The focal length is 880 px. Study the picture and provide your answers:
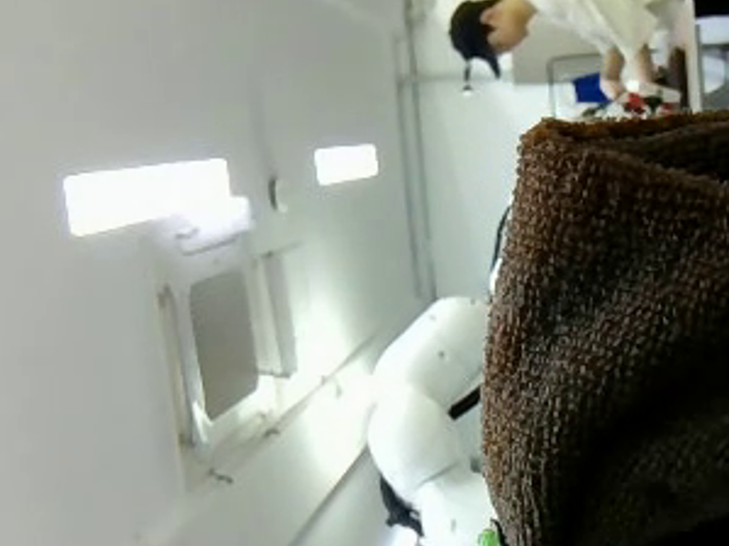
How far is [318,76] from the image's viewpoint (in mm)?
4552

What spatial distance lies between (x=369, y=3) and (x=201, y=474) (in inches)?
127.78

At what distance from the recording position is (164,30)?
3.150 m

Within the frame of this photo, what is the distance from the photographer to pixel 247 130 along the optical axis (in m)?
3.770

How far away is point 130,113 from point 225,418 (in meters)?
1.213

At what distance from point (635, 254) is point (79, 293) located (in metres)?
2.655

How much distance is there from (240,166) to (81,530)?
1.705 m

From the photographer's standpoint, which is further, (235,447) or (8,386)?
(235,447)

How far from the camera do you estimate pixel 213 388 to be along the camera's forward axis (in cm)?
334.4

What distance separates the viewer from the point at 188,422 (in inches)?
123.68

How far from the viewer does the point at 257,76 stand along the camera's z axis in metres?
3.877

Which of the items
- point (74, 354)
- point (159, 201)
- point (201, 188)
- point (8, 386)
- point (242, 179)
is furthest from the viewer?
point (242, 179)

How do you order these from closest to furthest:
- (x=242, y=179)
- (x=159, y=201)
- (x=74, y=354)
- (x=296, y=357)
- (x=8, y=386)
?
(x=8, y=386) < (x=74, y=354) < (x=159, y=201) < (x=242, y=179) < (x=296, y=357)

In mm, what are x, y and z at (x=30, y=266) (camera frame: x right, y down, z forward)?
(-954, -24, 2421)

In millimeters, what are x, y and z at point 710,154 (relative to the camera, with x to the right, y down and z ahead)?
(55, -19, 134)

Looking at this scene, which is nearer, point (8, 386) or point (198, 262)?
point (8, 386)

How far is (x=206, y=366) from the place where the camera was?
331.0cm

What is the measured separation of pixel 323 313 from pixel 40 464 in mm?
2164

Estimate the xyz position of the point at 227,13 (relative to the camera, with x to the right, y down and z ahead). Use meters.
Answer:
(-0.597, -1.085, 3.632)

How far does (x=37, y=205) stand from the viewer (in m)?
2.468

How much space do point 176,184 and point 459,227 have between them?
2851 mm

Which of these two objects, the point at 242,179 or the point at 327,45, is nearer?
the point at 242,179

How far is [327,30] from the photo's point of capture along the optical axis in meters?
4.698
